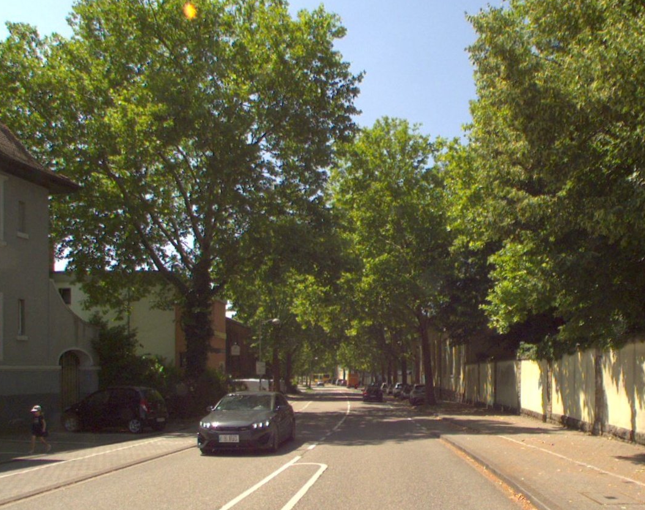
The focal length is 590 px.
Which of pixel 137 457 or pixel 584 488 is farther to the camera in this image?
pixel 137 457

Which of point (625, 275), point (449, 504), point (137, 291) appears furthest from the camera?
point (137, 291)

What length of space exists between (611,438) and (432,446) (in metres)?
4.37

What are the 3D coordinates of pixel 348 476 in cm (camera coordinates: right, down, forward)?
(45, 367, 952)

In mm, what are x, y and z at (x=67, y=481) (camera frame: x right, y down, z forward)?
(-4134, 3621, 9428)

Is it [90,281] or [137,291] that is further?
[137,291]

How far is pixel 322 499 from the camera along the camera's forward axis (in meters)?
7.55

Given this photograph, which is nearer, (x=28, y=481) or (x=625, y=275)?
(x=28, y=481)

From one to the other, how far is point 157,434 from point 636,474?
48.7 ft

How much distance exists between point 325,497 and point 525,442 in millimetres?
7881

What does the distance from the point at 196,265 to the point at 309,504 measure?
70.3 feet

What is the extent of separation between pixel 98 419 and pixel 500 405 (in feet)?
64.1

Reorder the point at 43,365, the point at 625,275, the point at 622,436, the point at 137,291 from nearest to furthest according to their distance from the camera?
the point at 625,275, the point at 622,436, the point at 43,365, the point at 137,291

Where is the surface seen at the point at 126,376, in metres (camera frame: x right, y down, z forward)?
(-7.73, 4.80, 23.68)

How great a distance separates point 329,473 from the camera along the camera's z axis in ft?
32.4

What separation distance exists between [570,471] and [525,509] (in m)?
2.92

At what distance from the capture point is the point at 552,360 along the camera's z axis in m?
20.1

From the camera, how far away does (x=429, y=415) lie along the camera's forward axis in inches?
1129

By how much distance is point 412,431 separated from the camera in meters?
18.5

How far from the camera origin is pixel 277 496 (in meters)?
7.88

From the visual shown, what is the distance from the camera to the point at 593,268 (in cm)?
1130

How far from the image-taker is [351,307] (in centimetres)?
3040

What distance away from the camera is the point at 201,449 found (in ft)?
48.2
